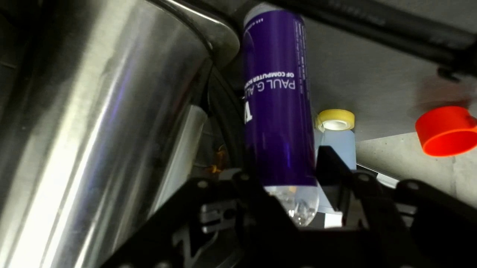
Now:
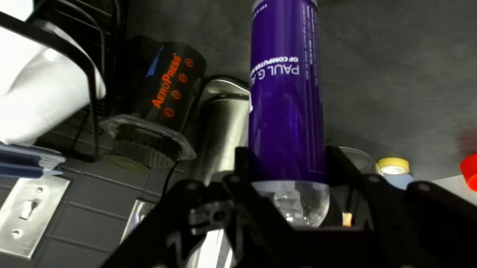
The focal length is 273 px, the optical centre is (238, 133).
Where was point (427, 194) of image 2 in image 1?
on the gripper
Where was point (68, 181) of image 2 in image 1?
out of view
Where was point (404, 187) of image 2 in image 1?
[344, 146]
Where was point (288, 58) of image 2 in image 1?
moved
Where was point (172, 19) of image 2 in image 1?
out of view
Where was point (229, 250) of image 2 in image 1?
[68, 257]
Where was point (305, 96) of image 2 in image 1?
moved
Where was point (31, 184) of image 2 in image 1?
out of view
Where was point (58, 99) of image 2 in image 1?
out of view
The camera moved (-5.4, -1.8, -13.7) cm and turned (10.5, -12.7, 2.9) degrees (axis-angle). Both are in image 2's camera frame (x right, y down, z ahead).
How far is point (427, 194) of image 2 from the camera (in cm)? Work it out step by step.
In image 1: it moves with the camera, so can't triangulate
Estimated depth ≈ 11.1 cm
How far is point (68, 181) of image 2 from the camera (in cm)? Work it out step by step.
In image 1: out of view, so can't triangulate
Estimated depth ≈ 41.8 cm
